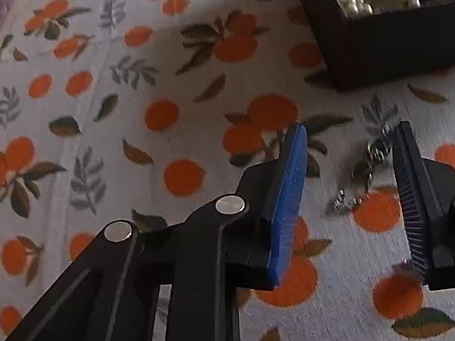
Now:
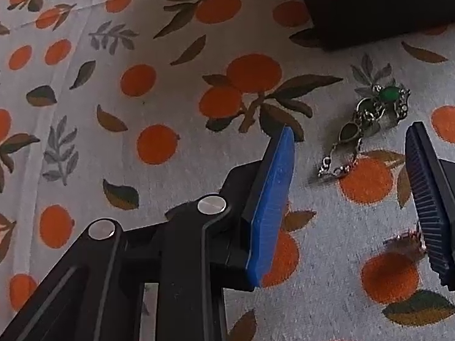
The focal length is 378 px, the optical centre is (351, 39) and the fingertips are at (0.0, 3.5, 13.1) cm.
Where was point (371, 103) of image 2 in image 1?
[381, 142]
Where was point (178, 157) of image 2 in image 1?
[204, 189]
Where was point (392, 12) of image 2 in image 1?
[400, 58]
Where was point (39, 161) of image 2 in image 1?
[66, 189]
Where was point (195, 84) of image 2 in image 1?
[217, 121]
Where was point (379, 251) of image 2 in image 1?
[388, 274]
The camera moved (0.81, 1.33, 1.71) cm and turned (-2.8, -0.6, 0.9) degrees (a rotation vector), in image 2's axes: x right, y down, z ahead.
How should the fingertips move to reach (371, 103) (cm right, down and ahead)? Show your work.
Match in image 1: (381, 142)
Lens distortion: too large to triangulate
Depth by eye: about 17.2 cm
Right of the camera = (x - centre x) * depth / focal length = (371 - 351) * 17.2 / 378 = 0.9 cm
Down from the camera = (y - centre y) * depth / focal length = (103 - 39) * 17.2 / 378 = 2.9 cm
Offset = (right, down, depth) - fingertips = (0.9, 2.9, 17.2) - (0.0, 3.5, 13.1) = (0.9, -0.6, 4.1) cm
Would closing now pinch that exact spot? no
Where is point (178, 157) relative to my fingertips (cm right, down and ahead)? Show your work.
Match in image 1: (204, 189)
Lens distortion: large, but it mostly cancels out here
With the camera's turn undone = (204, 189) rotated by (2.8, 0.6, -0.9) degrees = (213, 170)
Disparity in x = 213 - 178 = 35 px
Pixels from centre = 213 - 351 = -138 px
Depth = (focal length * move right - pixels from centre * move ahead) / disparity = (378 * 0.81 - (-138) * 1.71) / 35 = (306.18 - (-235.98)) / 35 = 542.16 / 35 = 15.5 cm
Right of the camera: about -8.0 cm
Down from the camera: about 5.4 cm
Offset = (right, down, depth) - fingertips = (-8.0, 5.4, 15.5) - (0.0, 3.5, 13.1) = (-8.0, 1.9, 2.4) cm
Would closing now pinch that exact spot? no
